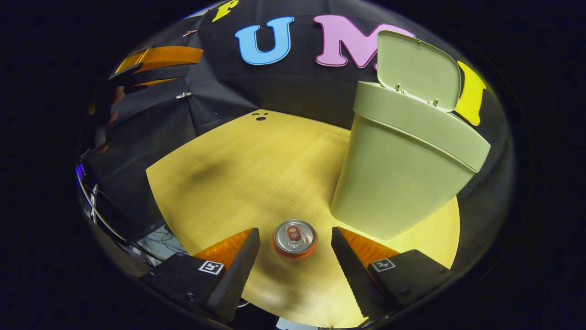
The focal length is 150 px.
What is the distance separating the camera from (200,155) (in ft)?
1.524

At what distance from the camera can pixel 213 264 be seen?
0.063m

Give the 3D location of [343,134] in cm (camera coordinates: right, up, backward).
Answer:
(21.5, 17.5, -58.6)

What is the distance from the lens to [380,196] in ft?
0.586

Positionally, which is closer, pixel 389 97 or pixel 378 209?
pixel 389 97

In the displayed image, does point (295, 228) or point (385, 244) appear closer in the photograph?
point (295, 228)

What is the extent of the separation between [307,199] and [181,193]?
1.153 ft

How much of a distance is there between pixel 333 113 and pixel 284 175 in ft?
1.347

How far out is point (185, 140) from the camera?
0.794m

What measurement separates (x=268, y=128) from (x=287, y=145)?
0.180 metres

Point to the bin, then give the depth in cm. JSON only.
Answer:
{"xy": [403, 170], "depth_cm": 13.5}

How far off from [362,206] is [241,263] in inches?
7.88

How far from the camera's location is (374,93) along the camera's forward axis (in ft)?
0.368

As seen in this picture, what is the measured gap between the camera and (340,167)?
16.38 inches

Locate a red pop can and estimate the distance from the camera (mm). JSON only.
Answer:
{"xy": [295, 239], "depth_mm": 152}

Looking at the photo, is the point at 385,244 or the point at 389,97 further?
the point at 385,244

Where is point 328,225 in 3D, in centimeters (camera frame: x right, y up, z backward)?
(7.3, -12.6, -27.2)

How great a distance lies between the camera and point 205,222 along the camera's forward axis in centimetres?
26.4

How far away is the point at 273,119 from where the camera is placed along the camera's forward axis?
705mm
